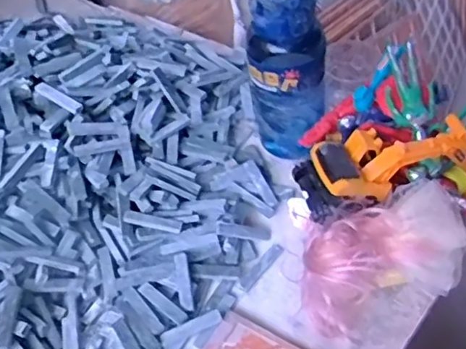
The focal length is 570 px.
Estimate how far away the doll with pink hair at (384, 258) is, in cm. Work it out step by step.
Endpoints: (301, 293), (465, 226)
Real span ≈ 17.9 cm
Span in pixels = √((465 - 301)² + (293 - 226)²) = 177 px
Depth = focal length · real span / span in pixels = 570 · 17.9 / 177 = 57.6 cm
